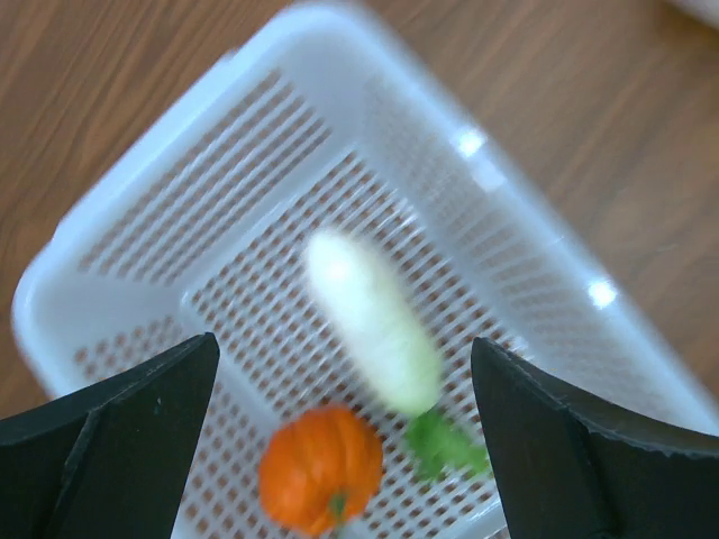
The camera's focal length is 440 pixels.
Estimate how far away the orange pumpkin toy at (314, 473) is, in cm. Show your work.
True span: about 8.2 cm
Opposite edges: (261, 505), (378, 436)
Span in pixels = sqrt((378 - 261)^2 + (505 - 436)^2) = 136 px
Depth = focal length * true span / span in pixels = 440 * 8.2 / 136 = 26.5 cm
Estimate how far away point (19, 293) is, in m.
0.25
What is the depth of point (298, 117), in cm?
27.2
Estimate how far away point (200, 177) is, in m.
0.27
